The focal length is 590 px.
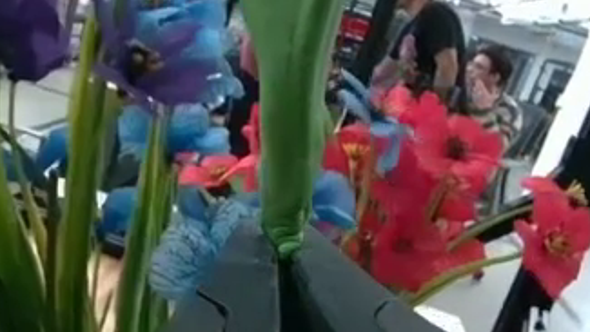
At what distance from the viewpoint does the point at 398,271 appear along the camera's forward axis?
265mm

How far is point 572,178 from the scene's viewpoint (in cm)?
63.1

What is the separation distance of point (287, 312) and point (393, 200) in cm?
18.0

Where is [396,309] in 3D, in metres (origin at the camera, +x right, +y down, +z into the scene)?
(0.012, 0.017, 0.074)

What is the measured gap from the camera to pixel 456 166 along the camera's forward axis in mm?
254

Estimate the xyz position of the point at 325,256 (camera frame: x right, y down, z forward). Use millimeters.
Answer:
(4, 14, 89)

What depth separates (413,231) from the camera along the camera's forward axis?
266 millimetres

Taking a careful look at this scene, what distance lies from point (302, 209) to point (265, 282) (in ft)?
0.090

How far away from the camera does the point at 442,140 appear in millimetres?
262

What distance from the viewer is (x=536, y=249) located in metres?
0.210

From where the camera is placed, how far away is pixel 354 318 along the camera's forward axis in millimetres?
71

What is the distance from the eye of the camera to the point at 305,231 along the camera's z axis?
0.100 metres

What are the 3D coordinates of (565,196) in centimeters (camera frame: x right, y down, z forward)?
(9.6, 1.1, 22.2)

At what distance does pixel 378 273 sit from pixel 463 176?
5.5cm

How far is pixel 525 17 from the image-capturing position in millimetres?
4378
